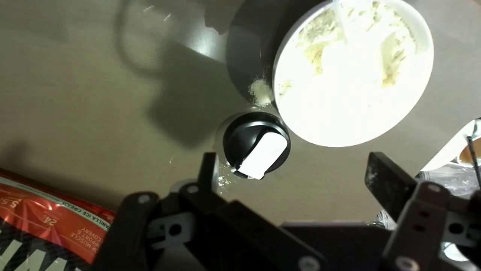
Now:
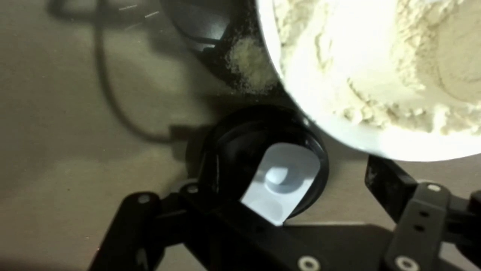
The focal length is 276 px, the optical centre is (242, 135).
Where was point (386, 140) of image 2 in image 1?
[316, 137]
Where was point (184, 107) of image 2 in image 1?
[221, 108]
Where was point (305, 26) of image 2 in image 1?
[290, 89]
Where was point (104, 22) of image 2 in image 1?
[191, 61]
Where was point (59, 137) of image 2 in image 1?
[148, 114]
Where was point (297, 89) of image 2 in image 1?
[283, 112]
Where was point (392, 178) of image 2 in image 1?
on the gripper
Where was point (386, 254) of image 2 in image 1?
on the gripper
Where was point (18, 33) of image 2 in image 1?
[146, 59]
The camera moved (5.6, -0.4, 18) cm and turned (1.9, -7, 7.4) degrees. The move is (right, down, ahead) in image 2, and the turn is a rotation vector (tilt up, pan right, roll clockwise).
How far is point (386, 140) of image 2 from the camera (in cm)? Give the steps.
Same point in image 1: (316, 137)
Lens distortion: small
With the camera's turn undone = (316, 137) rotated by (-1.9, 7, -7.4) degrees = (354, 134)
Parallax in x = 354 - 386 = -32 px
Pixels from centre = 354 - 242 = 112 px
Depth = (focal length × move right - pixels from centre × move ahead) / parallax = (276 × 5.6 - 112 × 18) / (-32) = (1545.6 - 2016) / (-32) = -470.4 / (-32) = 14.7 cm
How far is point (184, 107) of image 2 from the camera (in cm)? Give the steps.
Same point in image 1: (221, 108)
Lens distortion: small
With the camera's turn undone = (221, 108) rotated by (-1.9, 7, -7.4) degrees = (252, 118)
Parallax in x = 252 - 184 = 68 px
Pixels from centre = 252 - 242 = 10 px
Depth = (focal length × move right - pixels from centre × move ahead) / parallax = (276 × 5.6 - 10 × 18) / 68 = (1545.6 - 180) / 68 = 1365.6 / 68 = 20.1 cm
